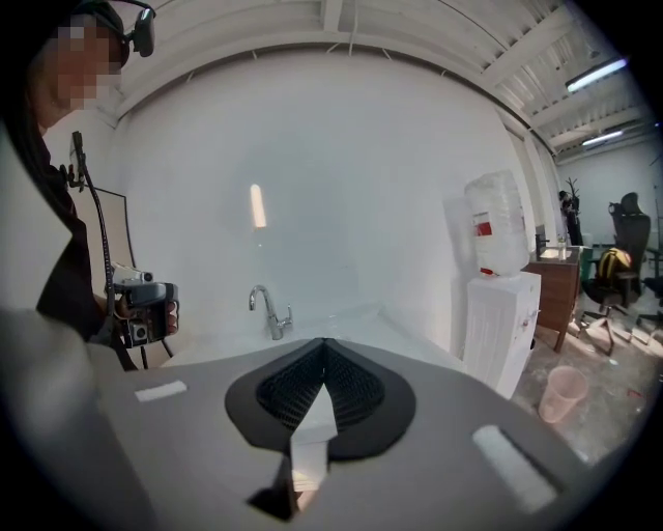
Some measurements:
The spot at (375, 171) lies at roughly 29.3 inches from the camera.
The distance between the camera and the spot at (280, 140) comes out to 27.0 inches.
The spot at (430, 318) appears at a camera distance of 31.7 inches.
